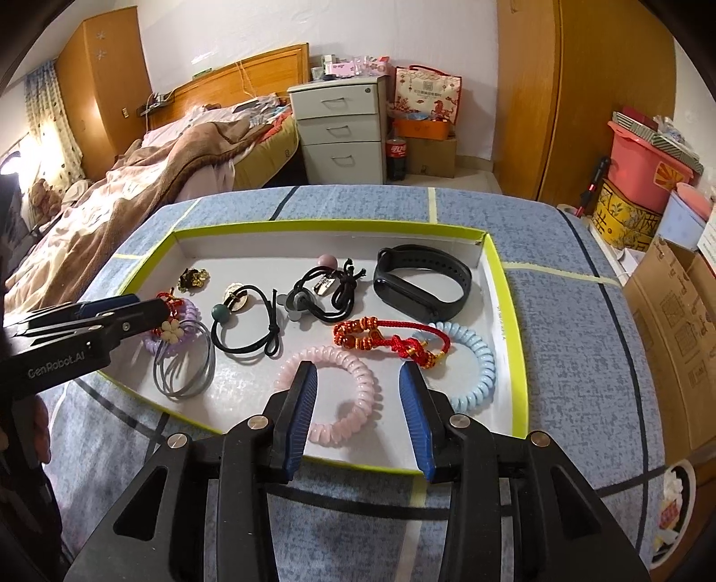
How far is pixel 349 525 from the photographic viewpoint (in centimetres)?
9.5

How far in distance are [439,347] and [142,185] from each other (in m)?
1.086

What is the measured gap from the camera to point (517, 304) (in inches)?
6.56

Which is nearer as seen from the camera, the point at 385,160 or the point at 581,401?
the point at 581,401

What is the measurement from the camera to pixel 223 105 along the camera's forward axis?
1.310m

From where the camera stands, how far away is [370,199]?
0.262m

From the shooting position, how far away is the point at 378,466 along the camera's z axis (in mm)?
113

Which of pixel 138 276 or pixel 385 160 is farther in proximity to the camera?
pixel 385 160

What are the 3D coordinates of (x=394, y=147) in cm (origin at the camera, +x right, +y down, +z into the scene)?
(19.3, -76.4, 121.4)

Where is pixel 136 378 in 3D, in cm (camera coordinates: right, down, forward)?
(-16.3, 5.8, 15.0)

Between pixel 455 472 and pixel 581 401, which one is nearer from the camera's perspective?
pixel 455 472

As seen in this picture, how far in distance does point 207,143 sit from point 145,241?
644 mm

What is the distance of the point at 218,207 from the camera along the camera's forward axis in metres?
0.301

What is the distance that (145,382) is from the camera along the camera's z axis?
14.9cm

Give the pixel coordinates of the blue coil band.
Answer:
[475, 363]

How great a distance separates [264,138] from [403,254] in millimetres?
1087

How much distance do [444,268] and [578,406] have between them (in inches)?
5.12

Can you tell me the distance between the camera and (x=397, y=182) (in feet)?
4.404
